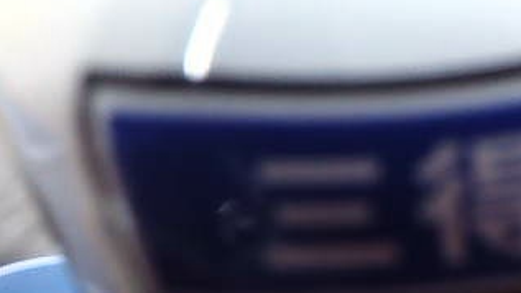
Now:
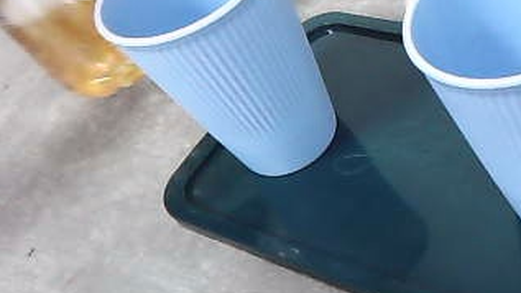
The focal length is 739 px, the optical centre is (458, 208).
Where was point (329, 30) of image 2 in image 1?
out of view
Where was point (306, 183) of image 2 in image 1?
out of view
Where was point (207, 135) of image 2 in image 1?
out of view
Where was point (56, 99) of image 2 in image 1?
out of view
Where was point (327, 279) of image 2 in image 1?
out of view
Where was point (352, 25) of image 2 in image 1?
out of view
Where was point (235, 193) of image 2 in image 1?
out of view
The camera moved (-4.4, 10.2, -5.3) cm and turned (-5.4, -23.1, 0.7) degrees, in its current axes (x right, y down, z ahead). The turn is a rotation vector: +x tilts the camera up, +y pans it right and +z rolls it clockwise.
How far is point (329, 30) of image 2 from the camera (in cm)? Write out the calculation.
Match in image 1: out of view, so can't triangulate
Depth ≈ 44.7 cm
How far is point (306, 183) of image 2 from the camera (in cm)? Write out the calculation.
Match in image 1: out of view, so can't triangulate
Depth ≈ 37.8 cm
